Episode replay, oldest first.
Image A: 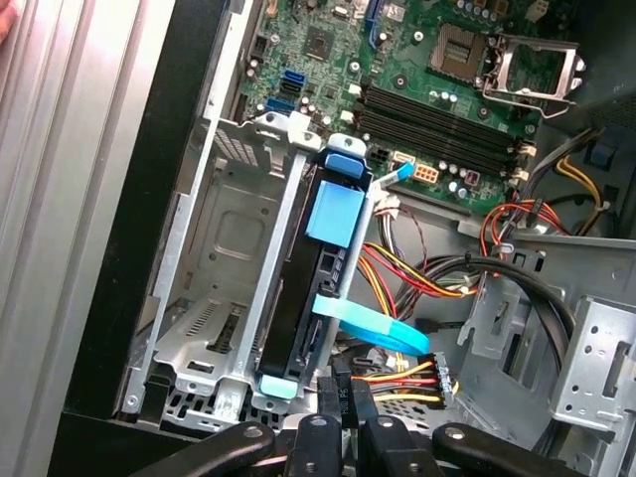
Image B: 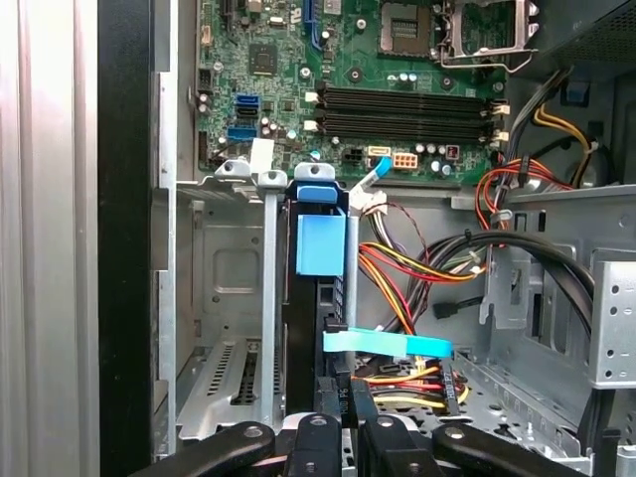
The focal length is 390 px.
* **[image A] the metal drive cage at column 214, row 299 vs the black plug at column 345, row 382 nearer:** the black plug
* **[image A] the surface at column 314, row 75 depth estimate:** 30.8 centimetres
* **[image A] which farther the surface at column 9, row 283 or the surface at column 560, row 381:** the surface at column 9, row 283
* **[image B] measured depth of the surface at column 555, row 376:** 25.5 centimetres
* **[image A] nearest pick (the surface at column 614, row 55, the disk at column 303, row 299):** the disk at column 303, row 299
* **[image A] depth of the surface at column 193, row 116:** 15.3 centimetres
